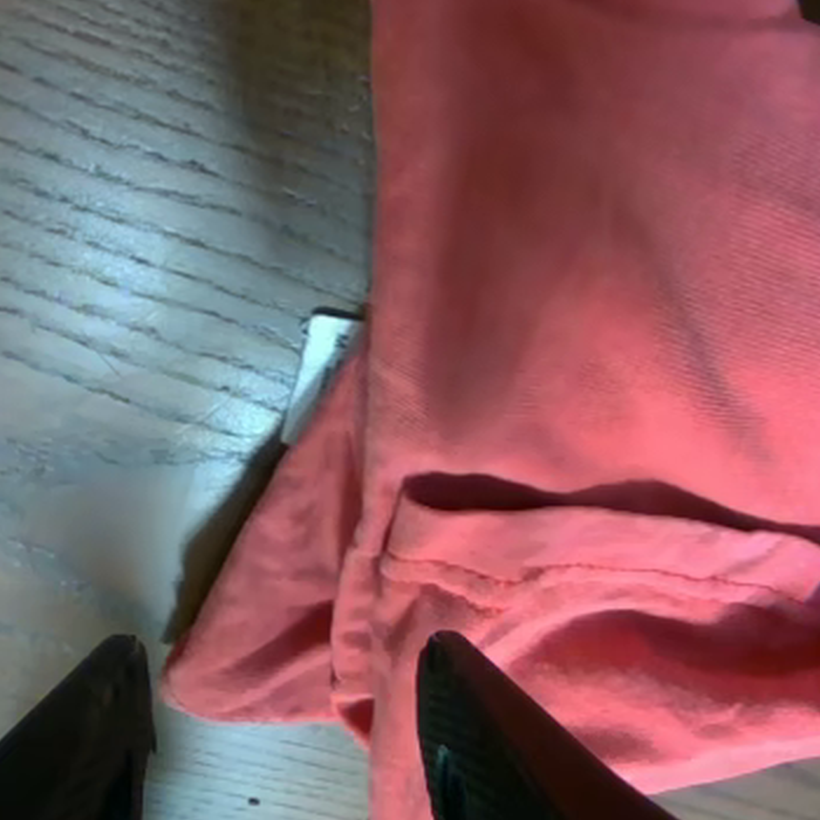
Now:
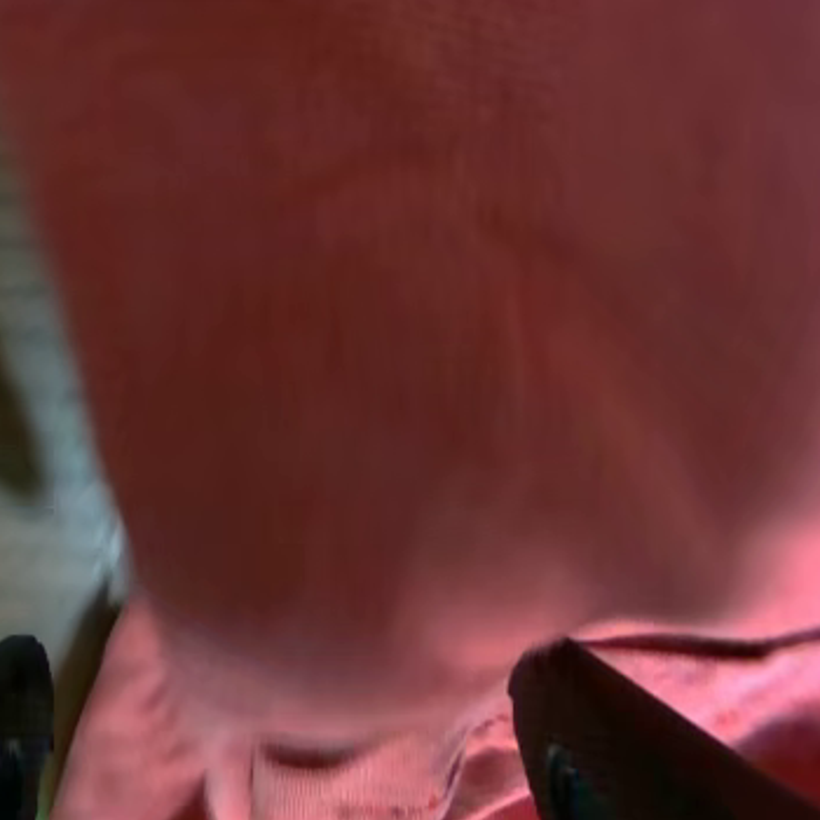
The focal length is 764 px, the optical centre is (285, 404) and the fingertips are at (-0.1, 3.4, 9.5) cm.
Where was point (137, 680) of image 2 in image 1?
[295, 494]
